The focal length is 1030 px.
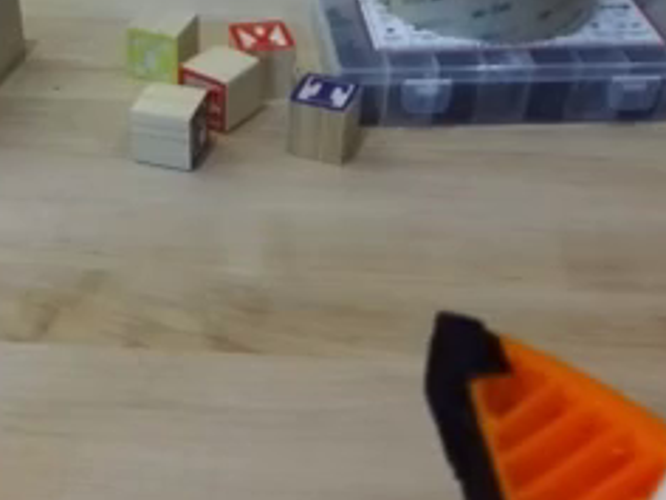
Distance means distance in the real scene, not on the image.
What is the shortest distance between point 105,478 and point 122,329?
74 millimetres

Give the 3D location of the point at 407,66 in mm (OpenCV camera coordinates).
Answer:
(35, -89, 512)

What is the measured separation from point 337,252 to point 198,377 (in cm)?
9.5

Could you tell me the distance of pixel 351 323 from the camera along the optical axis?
41.8 cm

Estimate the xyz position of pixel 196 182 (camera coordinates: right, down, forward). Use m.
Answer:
(-0.065, -0.032, 0.483)

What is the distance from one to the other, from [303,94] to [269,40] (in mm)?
53

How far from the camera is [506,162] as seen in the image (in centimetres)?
51.5

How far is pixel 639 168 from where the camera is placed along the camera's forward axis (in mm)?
518

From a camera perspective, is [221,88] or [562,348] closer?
[562,348]

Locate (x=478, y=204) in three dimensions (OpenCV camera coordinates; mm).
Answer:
(65, -21, 486)

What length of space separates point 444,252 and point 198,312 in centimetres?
11.2

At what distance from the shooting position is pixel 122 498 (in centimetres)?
34.1

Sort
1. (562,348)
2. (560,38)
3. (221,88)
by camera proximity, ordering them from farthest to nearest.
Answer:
(560,38) → (221,88) → (562,348)

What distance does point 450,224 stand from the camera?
47.3 centimetres

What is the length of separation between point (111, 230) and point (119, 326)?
2.43 inches

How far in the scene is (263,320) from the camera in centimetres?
41.3

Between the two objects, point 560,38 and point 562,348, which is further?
point 560,38

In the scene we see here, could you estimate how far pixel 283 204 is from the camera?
475 millimetres

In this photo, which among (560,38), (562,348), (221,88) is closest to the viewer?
(562,348)

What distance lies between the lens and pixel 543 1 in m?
0.528

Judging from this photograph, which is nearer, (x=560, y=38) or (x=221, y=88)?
(x=221, y=88)

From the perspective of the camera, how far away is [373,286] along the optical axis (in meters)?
0.436

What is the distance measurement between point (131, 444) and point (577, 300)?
19.4 centimetres
